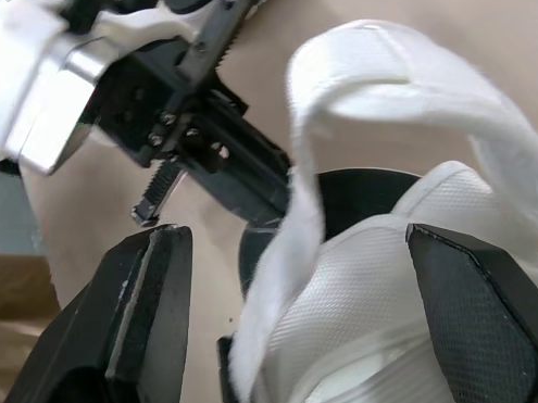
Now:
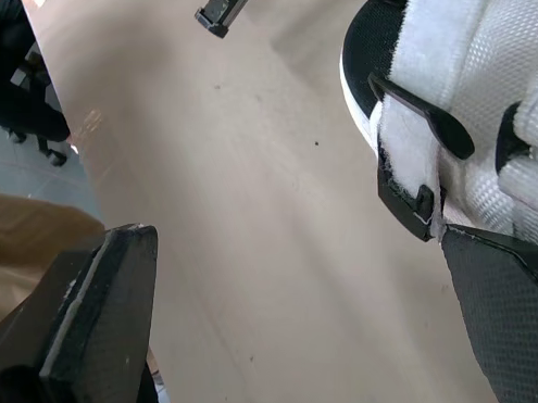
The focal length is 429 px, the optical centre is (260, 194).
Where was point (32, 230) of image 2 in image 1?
[40, 286]
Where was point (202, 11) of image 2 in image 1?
[136, 210]
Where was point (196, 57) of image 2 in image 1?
hidden
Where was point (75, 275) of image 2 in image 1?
on the gripper
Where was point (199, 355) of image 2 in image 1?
out of view
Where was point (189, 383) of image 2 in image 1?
out of view
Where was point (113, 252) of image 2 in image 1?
on the gripper
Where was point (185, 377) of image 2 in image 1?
out of view
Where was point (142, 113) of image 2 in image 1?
hidden
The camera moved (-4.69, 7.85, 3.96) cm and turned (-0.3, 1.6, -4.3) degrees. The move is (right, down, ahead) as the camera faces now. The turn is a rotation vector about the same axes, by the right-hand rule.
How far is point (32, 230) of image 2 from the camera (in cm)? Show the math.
Match in image 1: (40, 286)
Lens distortion: small
Corrected for the turn = (40, 286) rotated by (0.3, -1.6, 4.3) degrees = (19, 268)
Parallax in y = 268 - 230 = 38 px
Pixels from centre = 268 - 194 = 74 px
Depth = (focal length * move down - pixels from centre * move ahead) / parallax = (429 * 7.85 - 74 * 3.96) / 38 = (3367.65 - 293.04) / 38 = 3074.61 / 38 = 80.9 cm
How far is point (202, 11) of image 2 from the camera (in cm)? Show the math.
Match in image 1: (136, 210)
Lens distortion: small
Corrected for the turn = (136, 210) rotated by (0.3, -1.6, 4.3) degrees = (122, 198)
Parallax in y = 198 - 11 = 187 px
Pixels from centre = 198 - 194 = 4 px
Depth = (focal length * move down - pixels from centre * move ahead) / parallax = (429 * 7.85 - 4 * 3.96) / 187 = (3367.65 - 15.84) / 187 = 3351.81 / 187 = 17.9 cm
